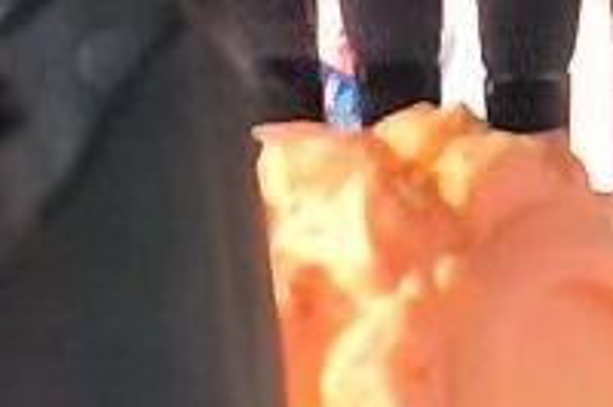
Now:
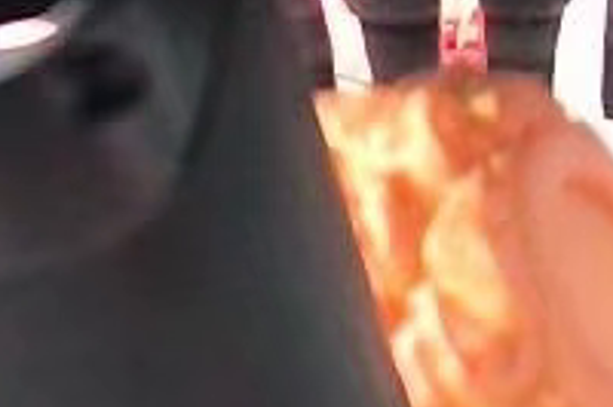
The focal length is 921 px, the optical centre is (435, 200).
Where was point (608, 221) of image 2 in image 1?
moved
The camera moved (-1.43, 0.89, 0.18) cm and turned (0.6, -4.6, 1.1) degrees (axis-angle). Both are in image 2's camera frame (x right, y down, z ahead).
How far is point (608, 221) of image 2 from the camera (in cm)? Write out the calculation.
Match in image 1: it moved, so can't triangulate
Estimated depth ~ 11.9 cm
